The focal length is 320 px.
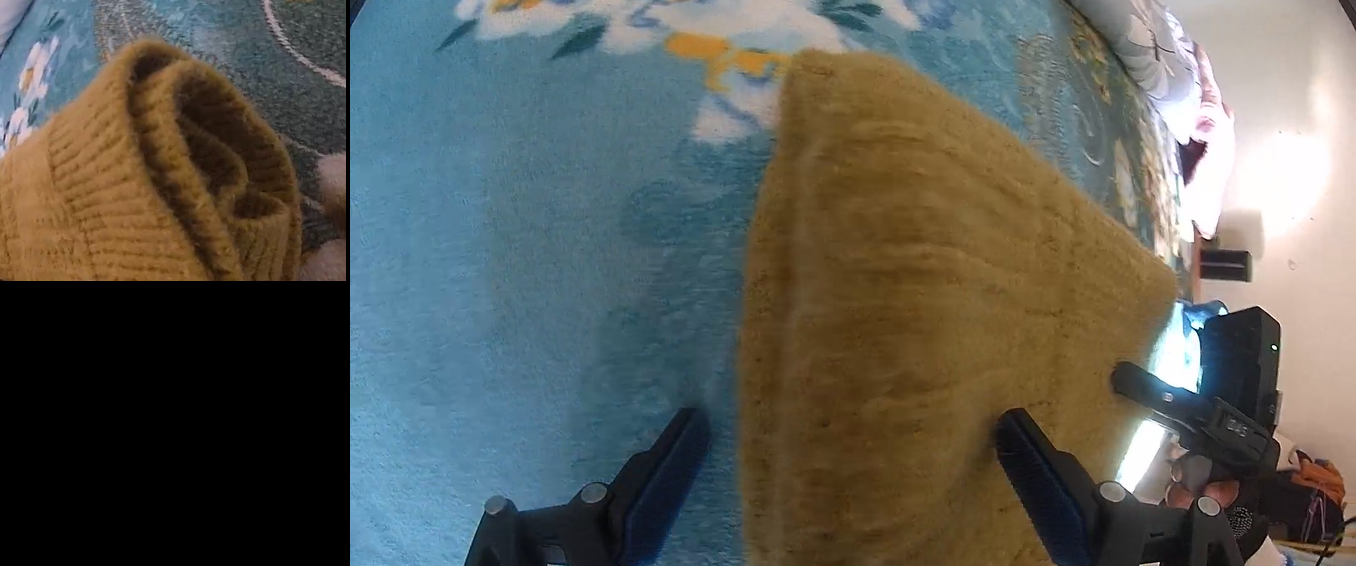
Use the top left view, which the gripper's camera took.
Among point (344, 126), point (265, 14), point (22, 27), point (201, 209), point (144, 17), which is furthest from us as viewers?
point (22, 27)

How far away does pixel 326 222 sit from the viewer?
103 mm

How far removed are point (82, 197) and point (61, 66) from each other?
0.584 feet

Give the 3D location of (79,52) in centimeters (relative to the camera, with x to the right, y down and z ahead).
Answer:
(-7.3, -7.1, 23.5)

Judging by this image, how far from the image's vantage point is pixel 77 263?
0.111 metres

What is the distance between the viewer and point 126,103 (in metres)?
0.091

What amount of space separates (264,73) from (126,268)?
0.098 metres

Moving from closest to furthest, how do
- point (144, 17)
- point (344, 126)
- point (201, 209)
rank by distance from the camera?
point (201, 209) → point (344, 126) → point (144, 17)

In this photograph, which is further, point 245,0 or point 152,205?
point 245,0

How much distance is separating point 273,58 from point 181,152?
7.5 centimetres

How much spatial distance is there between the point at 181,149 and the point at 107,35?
16.0 centimetres

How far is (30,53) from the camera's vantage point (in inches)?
11.73

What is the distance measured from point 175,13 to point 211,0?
2.5 cm

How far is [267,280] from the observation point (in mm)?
84

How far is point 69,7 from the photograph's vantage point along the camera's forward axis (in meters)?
0.258

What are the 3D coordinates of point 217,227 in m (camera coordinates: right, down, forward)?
(0.011, 0.022, 0.078)

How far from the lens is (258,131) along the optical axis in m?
0.097

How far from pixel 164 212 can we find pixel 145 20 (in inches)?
5.71

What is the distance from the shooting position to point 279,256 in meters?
0.086

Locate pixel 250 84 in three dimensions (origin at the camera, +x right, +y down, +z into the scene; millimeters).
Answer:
(34, -26, 137)

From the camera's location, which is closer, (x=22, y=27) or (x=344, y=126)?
(x=344, y=126)

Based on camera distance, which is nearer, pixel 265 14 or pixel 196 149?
pixel 196 149

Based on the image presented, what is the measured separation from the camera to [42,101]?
26.7 centimetres
